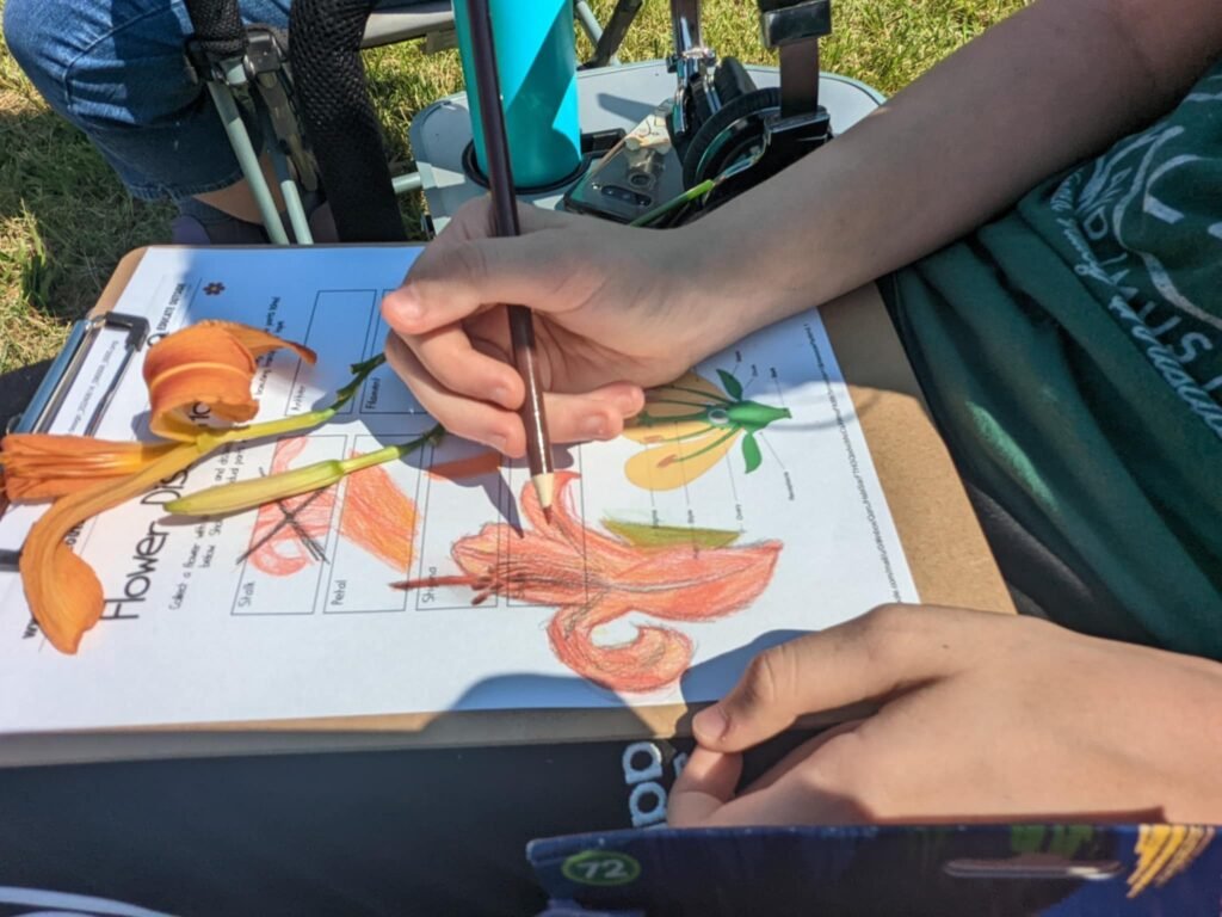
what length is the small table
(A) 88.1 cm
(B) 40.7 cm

B

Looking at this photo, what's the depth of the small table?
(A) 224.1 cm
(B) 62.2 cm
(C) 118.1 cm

C

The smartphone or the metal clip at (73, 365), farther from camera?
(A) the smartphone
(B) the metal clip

A

